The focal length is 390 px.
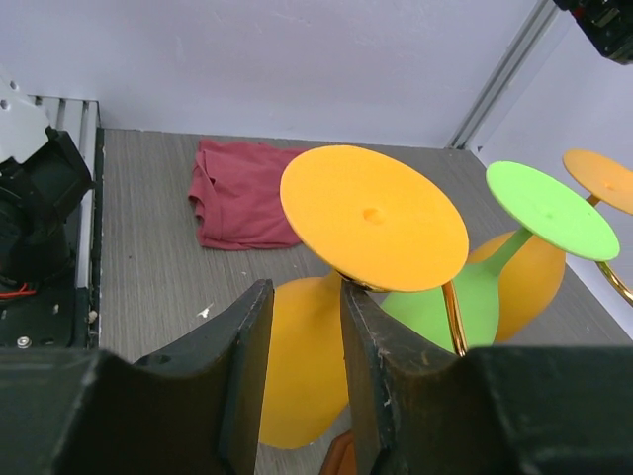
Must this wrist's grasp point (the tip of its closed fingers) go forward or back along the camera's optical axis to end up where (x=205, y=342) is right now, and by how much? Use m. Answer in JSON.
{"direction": "back", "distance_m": 0.065}

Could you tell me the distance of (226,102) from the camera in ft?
2.15

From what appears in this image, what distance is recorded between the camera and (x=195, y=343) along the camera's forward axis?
85mm

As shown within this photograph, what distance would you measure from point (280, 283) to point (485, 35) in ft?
1.96

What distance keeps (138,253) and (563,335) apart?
22.30 inches

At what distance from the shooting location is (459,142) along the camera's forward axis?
0.87m

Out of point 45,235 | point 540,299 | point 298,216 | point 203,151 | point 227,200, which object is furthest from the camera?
point 203,151

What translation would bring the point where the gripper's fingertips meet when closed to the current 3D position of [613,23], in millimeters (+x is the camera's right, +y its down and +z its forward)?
(154, -128, 45)

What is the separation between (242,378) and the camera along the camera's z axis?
0.08 meters

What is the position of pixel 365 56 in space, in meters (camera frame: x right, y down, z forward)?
(0.093, -0.317, 0.663)

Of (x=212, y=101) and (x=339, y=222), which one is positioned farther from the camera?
(x=212, y=101)

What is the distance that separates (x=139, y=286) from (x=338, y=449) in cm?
25.7

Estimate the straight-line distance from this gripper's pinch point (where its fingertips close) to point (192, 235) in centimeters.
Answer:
35.6

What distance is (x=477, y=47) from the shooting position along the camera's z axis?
27.95 inches

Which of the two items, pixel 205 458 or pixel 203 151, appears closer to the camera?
pixel 205 458

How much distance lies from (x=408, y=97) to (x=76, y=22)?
0.56 metres

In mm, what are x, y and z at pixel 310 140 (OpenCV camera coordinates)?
(-2, -200, 764)

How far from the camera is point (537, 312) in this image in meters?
0.35

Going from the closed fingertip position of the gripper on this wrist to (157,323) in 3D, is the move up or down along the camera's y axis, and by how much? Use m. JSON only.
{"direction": "down", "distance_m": 0.063}

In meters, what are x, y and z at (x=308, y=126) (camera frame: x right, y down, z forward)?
(-0.006, -0.220, 0.739)

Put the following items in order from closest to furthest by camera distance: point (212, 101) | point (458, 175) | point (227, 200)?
point (227, 200) < point (212, 101) < point (458, 175)

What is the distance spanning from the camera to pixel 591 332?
1.828ft

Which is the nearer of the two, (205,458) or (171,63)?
(205,458)

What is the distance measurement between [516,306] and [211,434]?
1.107 ft

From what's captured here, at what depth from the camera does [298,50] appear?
0.62 m

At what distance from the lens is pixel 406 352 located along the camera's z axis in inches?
3.09

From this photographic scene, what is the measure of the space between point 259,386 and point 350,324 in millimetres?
31
